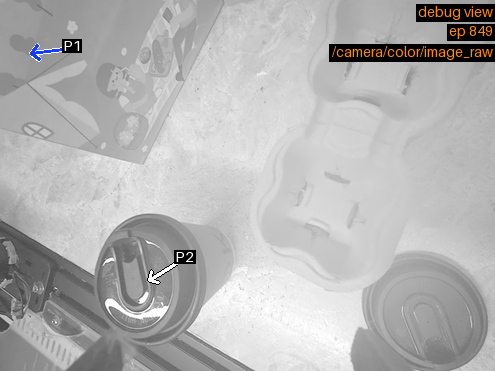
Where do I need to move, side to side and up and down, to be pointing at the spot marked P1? Left by 14.3 centimeters / up by 8.5 centimeters.
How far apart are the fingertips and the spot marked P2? 10.4 centimeters.
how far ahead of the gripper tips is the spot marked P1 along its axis 15.1 centimeters.
